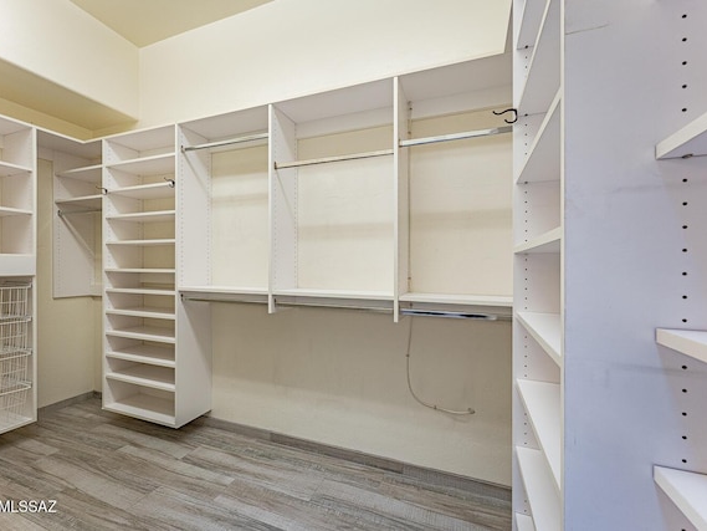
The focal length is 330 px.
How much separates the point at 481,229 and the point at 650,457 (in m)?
1.39

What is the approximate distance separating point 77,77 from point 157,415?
2.58 m

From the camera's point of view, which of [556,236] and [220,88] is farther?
[220,88]

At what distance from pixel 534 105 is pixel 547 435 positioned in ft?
3.95

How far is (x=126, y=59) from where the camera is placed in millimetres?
2757

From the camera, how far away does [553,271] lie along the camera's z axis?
53.1 inches

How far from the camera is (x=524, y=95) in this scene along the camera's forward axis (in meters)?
1.28

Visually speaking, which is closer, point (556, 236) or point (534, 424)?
point (556, 236)

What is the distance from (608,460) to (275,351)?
2.07 metres

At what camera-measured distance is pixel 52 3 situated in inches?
89.4

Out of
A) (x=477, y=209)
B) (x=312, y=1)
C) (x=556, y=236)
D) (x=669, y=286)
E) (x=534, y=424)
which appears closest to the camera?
(x=669, y=286)

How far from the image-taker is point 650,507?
0.62 m

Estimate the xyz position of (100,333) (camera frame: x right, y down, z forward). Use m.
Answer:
(-2.49, 0.67, 3.16)

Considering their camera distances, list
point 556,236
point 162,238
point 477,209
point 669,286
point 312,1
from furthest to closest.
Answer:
point 162,238 > point 312,1 > point 477,209 > point 556,236 > point 669,286

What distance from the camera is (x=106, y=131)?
9.90 feet

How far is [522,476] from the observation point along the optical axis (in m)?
1.22

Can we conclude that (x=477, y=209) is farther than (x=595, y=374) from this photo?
Yes

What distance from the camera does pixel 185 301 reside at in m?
2.35

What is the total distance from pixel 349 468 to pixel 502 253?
1.61 m

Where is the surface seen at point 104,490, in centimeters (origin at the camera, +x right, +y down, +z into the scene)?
(-143, 129, 185)

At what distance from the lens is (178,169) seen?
7.46ft

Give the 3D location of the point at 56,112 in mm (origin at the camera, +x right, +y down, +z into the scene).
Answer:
(-2491, -1279, 2688)

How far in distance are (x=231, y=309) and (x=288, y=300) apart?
769 mm
